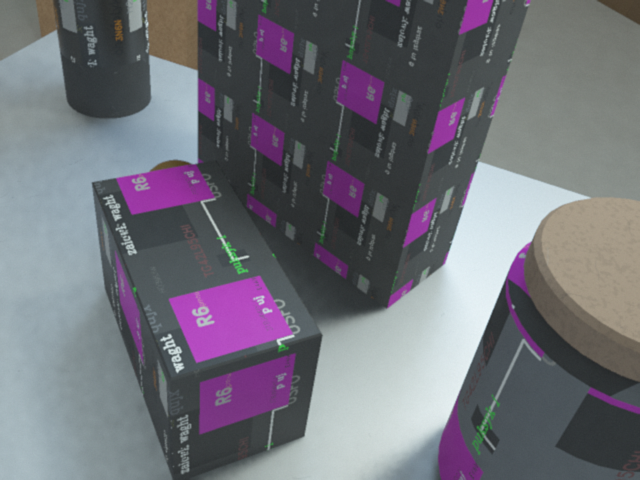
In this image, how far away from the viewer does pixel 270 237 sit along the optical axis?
1.383ft

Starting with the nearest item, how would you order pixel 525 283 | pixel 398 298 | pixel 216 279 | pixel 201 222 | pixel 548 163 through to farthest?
pixel 525 283
pixel 216 279
pixel 201 222
pixel 398 298
pixel 548 163

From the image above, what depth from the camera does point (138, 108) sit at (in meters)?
0.50

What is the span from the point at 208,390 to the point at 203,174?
118 millimetres

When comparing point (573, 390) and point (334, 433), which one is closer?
point (573, 390)

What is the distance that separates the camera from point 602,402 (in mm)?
216

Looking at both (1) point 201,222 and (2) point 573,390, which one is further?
(1) point 201,222

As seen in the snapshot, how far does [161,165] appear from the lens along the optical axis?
0.40 meters

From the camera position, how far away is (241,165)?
42.4cm

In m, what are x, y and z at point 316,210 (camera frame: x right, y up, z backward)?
(-0.002, 0.016, -0.393)

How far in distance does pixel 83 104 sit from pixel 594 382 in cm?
39.5

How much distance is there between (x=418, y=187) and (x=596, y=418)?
143mm

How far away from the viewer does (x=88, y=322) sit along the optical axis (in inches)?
14.07

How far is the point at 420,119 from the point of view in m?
0.31

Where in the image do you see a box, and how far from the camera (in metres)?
[205,317], 0.273 metres

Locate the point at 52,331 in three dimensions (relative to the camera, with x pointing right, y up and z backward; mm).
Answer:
(-133, -46, -350)

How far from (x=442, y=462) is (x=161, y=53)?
2.13 meters

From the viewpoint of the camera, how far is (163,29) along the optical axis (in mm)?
2181
